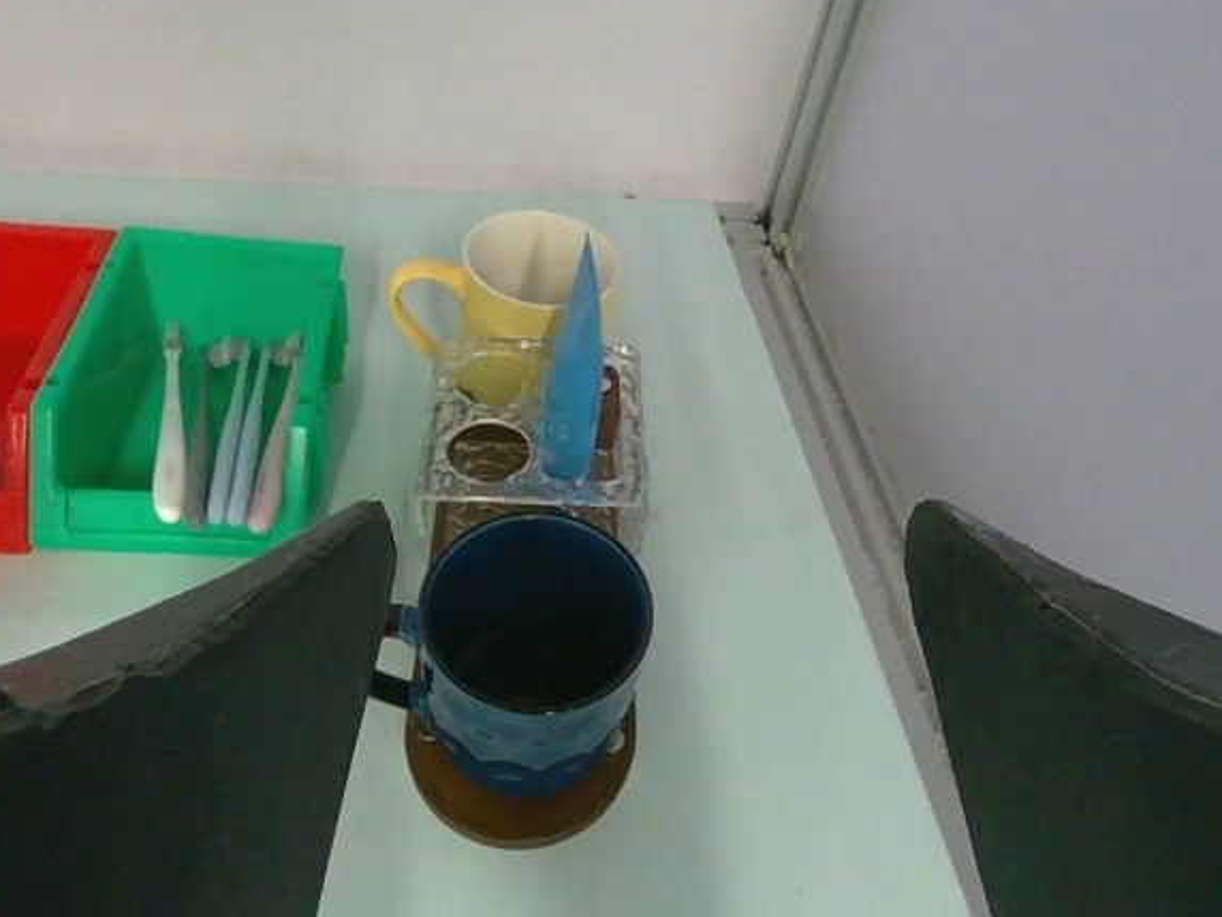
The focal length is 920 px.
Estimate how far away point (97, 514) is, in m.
0.418
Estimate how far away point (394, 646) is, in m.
0.443
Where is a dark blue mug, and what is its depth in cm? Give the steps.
Location: (524, 627)
Edge pixels: (445, 748), (622, 545)
Apparent size = sqrt((622 - 445)^2 + (748 - 545)^2) = 269 px
True size ≈ 10.4 cm
Distance from the camera = focal length * true size / apparent size = 920 * 10.4 / 269 = 35.6 cm
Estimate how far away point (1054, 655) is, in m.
0.092
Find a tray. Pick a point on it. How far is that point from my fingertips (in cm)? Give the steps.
Where the fingertips would meet: pixel (645, 514), depth ≈ 14.9 cm
Tray: pixel (216, 285), depth ≈ 52.4 cm
Forward = object depth - fingertip depth = 52.4 - 14.9 = 37.5 cm
Right of the fingertips ≈ -24.6 cm
Down from the fingertips ≈ -8.7 cm
Straight-line distance = sqrt(forward^2 + right^2 + down^2) = sqrt(37.5^2 + (-24.6)^2 + (-8.7)^2) = 45.7 cm
